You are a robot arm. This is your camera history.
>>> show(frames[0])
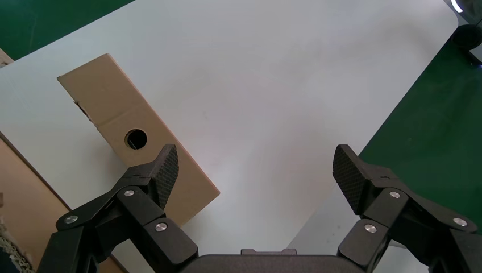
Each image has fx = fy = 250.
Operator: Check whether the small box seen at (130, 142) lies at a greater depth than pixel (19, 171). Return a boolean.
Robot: False
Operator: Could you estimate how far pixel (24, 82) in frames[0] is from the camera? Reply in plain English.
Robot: Pixel (24, 82) in frames[0] sits 42.3 cm from the camera.
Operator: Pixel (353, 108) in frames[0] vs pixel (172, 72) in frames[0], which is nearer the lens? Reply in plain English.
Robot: Of pixel (353, 108) in frames[0] and pixel (172, 72) in frames[0], the shallower in depth is pixel (172, 72) in frames[0].
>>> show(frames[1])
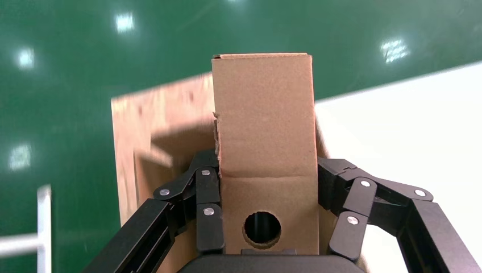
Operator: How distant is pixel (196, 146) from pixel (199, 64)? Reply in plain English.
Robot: The segment joining pixel (199, 64) and pixel (196, 146) has a length of 25.3 cm.
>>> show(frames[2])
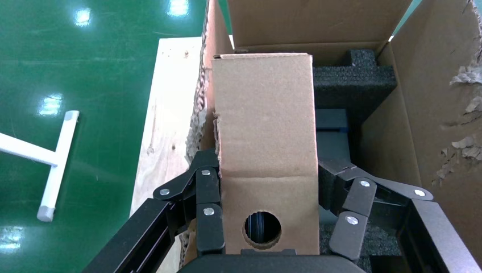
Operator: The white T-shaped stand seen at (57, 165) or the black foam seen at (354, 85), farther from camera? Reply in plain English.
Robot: Of the white T-shaped stand seen at (57, 165) and the black foam seen at (354, 85), the one farther from the camera is the white T-shaped stand.
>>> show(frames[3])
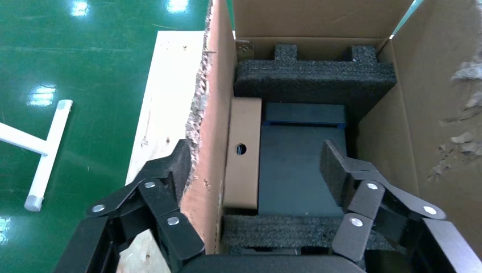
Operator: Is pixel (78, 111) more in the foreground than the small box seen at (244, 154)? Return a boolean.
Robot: False
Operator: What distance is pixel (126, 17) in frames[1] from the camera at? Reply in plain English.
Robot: The camera sees pixel (126, 17) in frames[1] at a depth of 67.5 cm.
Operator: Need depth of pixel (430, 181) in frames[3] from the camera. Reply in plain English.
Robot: Pixel (430, 181) in frames[3] has a depth from the camera of 31.3 cm.
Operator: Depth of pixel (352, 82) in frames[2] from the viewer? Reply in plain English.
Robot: Along the camera's viewing axis, pixel (352, 82) in frames[2] is 40.3 cm out.
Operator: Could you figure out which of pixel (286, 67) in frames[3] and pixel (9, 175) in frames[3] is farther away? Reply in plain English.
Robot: Of pixel (286, 67) in frames[3] and pixel (9, 175) in frames[3], the more distant from the viewpoint is pixel (9, 175) in frames[3].
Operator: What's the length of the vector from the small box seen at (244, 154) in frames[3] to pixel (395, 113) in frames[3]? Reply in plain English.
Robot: The distance of the small box seen at (244, 154) in frames[3] from pixel (395, 113) in frames[3] is about 25.4 cm.
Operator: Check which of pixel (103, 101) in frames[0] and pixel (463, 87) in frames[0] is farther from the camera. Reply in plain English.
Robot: Measured from the camera, the farther of pixel (103, 101) in frames[0] and pixel (463, 87) in frames[0] is pixel (463, 87) in frames[0].
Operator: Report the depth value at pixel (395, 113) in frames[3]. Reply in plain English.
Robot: From the lens, pixel (395, 113) in frames[3] is about 39.5 cm away.
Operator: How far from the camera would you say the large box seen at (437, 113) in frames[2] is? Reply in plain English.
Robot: The distance between the lens and the large box seen at (437, 113) in frames[2] is 30.5 cm.
